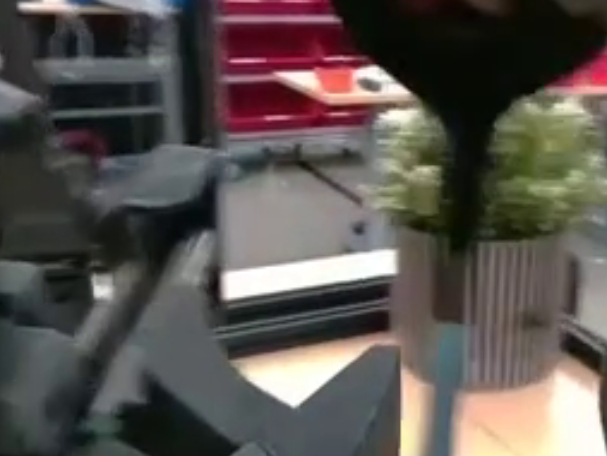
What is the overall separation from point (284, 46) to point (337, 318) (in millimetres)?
3732

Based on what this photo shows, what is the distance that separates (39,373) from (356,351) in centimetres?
47.8

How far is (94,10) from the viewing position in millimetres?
3941

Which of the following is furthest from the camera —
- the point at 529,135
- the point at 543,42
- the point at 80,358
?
the point at 529,135

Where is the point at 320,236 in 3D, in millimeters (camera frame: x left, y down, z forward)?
(-86, 37, 3393)

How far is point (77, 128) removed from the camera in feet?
13.479

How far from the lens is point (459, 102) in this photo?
0.099 metres

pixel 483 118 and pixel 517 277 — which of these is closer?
pixel 483 118

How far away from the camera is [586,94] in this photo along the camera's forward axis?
99.73 inches

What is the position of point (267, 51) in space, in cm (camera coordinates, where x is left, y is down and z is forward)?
(17.2, -93.5, 420.2)

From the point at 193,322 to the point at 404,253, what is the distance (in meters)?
0.395

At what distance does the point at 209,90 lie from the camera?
419.7 cm

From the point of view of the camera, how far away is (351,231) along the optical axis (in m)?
3.453

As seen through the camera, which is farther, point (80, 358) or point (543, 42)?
point (80, 358)

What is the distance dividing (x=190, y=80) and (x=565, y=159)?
3845mm

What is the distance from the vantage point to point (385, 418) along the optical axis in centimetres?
8.4

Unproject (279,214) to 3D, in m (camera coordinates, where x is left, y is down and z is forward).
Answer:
(0.097, -0.061, 3.725)

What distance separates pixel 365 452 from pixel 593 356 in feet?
1.761

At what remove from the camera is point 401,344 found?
0.575 meters

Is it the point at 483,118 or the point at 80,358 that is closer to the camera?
the point at 483,118

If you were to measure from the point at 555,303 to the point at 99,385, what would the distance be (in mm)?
442

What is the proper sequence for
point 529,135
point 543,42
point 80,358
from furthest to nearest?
point 529,135 > point 80,358 > point 543,42

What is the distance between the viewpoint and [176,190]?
0.194 meters
